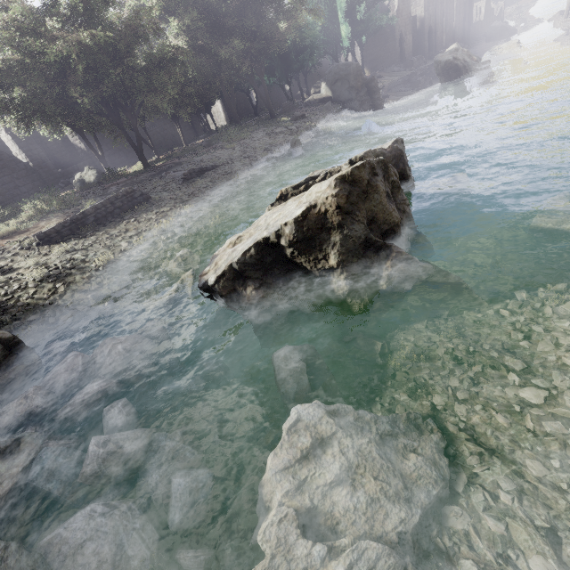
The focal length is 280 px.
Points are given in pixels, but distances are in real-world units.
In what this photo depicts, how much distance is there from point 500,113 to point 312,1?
30432mm

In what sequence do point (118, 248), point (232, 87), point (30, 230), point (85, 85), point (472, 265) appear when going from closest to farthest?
1. point (472, 265)
2. point (118, 248)
3. point (30, 230)
4. point (85, 85)
5. point (232, 87)

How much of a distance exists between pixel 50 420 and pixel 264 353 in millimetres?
3289

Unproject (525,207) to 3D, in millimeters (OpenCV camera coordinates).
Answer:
(5533, -1776, 6570)

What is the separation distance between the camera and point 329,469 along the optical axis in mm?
2805

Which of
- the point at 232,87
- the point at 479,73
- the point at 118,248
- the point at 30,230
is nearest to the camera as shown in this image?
the point at 118,248

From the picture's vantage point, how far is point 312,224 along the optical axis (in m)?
3.87

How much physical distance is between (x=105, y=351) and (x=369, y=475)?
4329mm

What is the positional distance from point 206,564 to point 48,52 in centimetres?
1620

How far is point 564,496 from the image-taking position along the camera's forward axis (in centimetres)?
256

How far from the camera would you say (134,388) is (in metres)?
4.60

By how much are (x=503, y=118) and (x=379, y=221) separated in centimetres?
1487

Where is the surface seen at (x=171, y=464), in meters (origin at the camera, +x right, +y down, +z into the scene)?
(-1.40, 2.21, 3.51)

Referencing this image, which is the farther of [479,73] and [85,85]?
[479,73]

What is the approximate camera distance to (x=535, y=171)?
25.8 feet

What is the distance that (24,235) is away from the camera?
966 cm

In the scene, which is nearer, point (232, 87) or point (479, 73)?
point (479, 73)

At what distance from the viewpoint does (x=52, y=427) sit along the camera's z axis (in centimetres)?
408

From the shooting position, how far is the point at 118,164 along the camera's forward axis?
1105 inches

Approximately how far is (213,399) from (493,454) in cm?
371

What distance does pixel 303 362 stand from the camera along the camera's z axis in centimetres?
392

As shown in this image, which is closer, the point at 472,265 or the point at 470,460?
the point at 470,460

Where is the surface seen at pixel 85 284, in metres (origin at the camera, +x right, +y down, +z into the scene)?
(-4.90, -0.01, 6.99)
